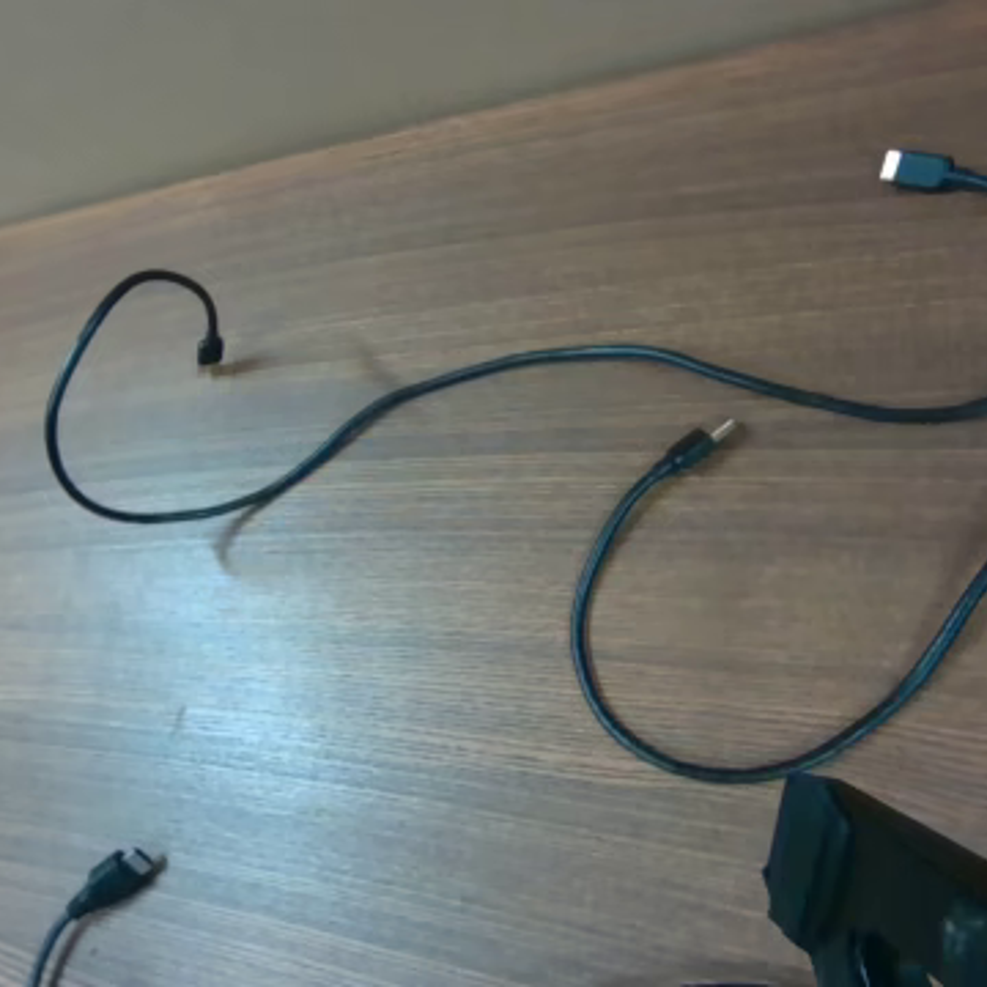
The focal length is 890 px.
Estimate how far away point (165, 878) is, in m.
0.447
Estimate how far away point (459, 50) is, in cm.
50.9
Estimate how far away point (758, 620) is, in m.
0.370
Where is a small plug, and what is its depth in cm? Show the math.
Location: (127, 873)
Edges: (66, 912), (151, 856)
Size in the image = sqrt((151 - 66)^2 + (912 - 856)^2) = 102 px
Real size ≈ 5.3 cm
Distance = focal length * real size / size in the image = 890 * 5.3 / 102 = 46.2 cm
